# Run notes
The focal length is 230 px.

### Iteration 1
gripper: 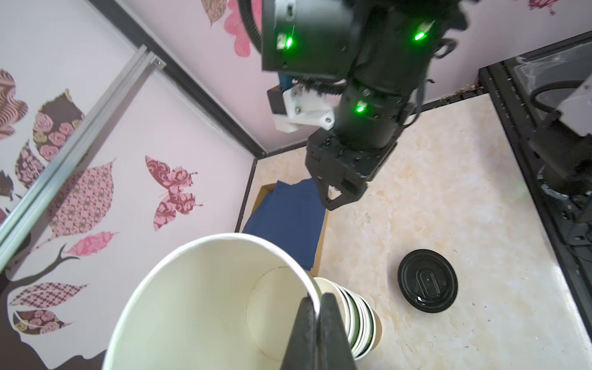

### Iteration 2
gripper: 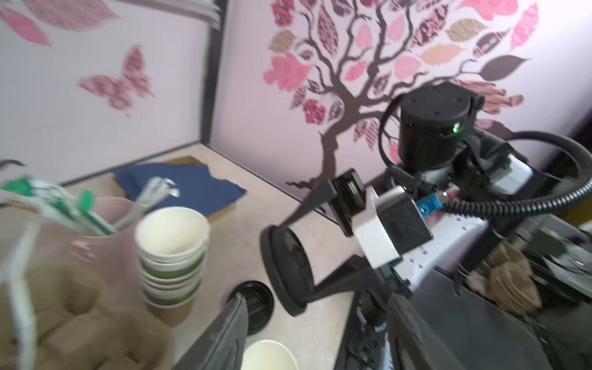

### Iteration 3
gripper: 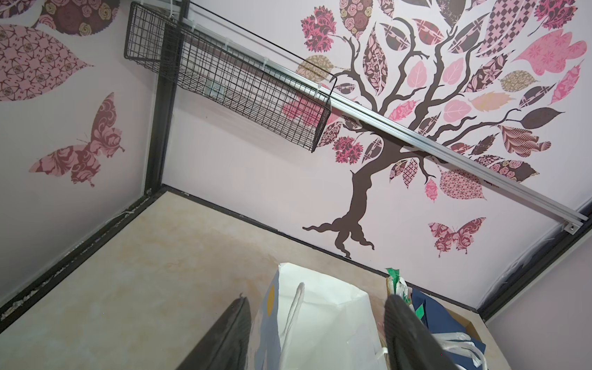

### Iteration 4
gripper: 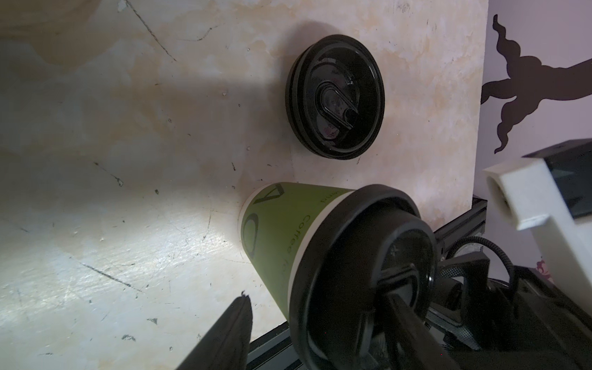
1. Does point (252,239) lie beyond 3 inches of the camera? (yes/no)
yes
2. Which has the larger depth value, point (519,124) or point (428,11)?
point (519,124)
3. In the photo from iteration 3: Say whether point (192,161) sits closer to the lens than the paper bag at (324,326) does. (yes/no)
no
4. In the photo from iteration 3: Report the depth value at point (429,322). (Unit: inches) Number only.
22.5
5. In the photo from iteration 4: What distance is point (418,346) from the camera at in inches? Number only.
2.6
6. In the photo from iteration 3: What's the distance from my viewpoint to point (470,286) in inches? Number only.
33.0
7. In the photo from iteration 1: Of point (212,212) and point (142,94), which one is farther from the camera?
point (212,212)
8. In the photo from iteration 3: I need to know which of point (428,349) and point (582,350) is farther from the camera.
point (582,350)
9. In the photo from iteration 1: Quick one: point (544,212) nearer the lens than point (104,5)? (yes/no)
yes
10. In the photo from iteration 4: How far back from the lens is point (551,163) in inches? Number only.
4.1
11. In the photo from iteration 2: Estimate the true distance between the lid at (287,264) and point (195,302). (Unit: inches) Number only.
13.7
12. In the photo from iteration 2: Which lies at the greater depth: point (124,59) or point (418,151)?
point (124,59)
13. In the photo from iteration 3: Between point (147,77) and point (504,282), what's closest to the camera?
point (147,77)
